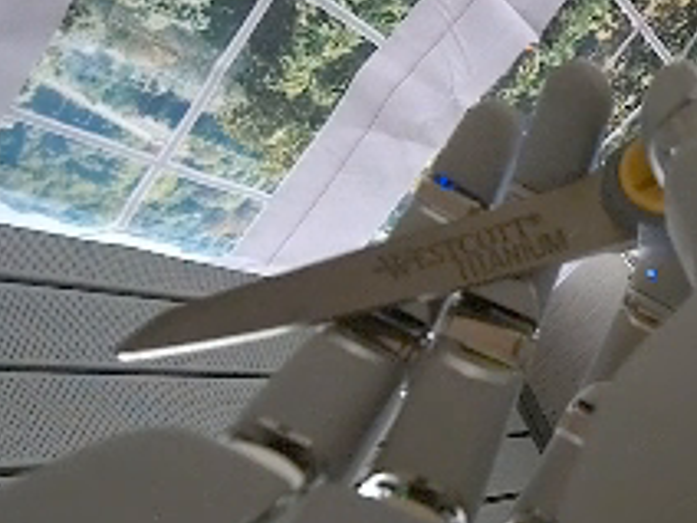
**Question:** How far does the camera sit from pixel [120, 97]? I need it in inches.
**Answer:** 29.5 inches

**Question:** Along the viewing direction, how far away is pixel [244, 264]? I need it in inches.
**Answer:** 36.5 inches

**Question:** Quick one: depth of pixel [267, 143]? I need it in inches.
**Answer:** 32.7 inches

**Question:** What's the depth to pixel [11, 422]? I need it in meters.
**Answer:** 1.555 meters

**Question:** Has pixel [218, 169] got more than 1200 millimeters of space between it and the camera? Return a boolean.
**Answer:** False

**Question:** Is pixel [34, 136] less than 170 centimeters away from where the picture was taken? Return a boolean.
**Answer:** True

